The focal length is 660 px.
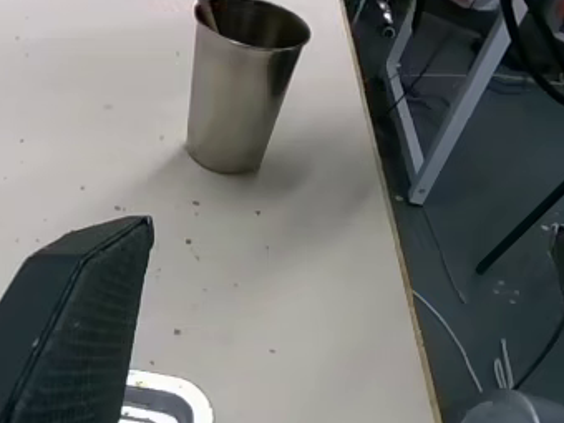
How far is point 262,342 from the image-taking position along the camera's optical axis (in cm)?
27.8

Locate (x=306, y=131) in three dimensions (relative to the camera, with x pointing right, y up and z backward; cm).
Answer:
(1.5, 5.0, -41.3)

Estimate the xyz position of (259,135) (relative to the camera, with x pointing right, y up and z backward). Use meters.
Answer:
(-0.012, 0.042, -0.359)

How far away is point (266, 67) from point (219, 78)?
2.5 centimetres

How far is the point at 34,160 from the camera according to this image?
332mm

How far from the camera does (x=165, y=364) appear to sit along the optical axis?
255 millimetres

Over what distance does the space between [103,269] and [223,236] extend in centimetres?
24.2

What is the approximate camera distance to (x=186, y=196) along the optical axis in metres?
0.341

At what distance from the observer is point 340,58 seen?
1.635 ft

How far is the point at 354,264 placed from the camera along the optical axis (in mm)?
333

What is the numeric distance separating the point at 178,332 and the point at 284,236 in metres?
0.087

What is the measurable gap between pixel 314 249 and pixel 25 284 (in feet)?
0.862

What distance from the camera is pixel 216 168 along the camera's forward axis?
361 mm

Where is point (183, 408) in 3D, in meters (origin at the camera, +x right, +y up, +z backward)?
(-0.035, -0.071, -0.237)

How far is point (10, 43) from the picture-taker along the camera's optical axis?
1.337ft

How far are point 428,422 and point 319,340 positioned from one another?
0.057 meters

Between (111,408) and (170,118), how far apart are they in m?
0.317

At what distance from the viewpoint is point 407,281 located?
0.334m
